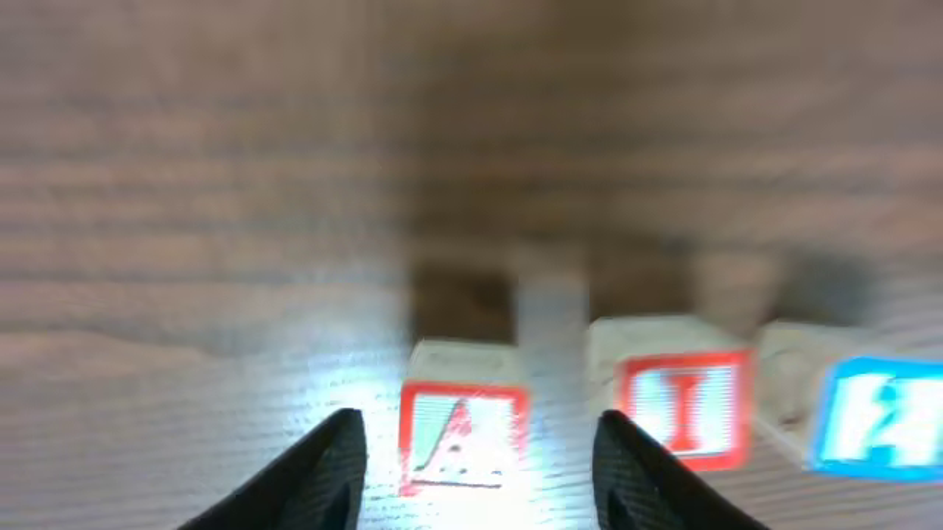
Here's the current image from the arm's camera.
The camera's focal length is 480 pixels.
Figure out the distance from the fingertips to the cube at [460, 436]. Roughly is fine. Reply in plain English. The cube at [460, 436] sits 2 cm from the gripper's fingertips.
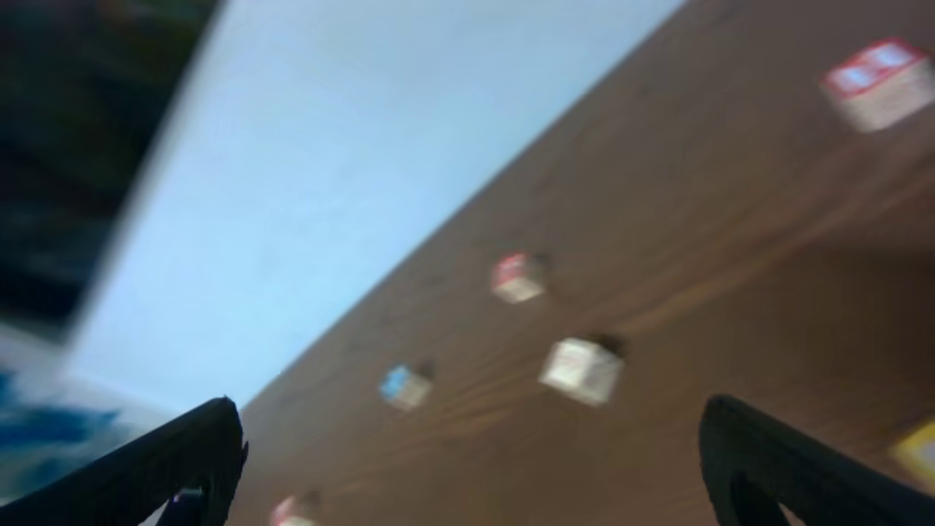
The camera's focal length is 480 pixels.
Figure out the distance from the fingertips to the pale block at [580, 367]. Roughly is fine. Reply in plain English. The pale block at [580, 367] sits 22 cm from the gripper's fingertips.
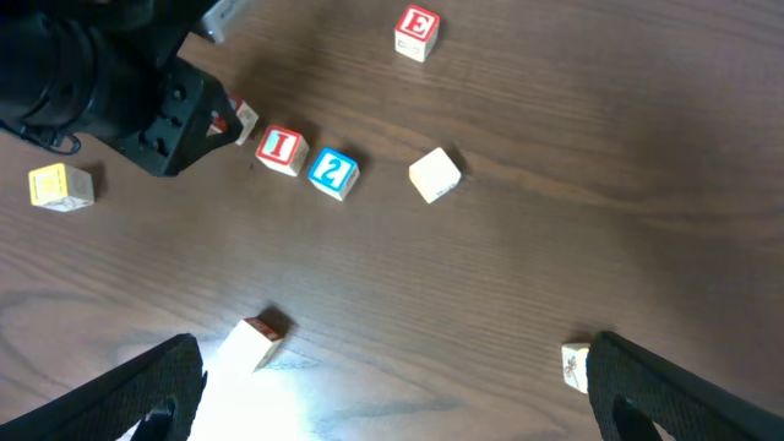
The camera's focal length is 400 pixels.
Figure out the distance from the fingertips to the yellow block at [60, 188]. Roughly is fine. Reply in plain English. The yellow block at [60, 188] sits 36 cm from the gripper's fingertips.
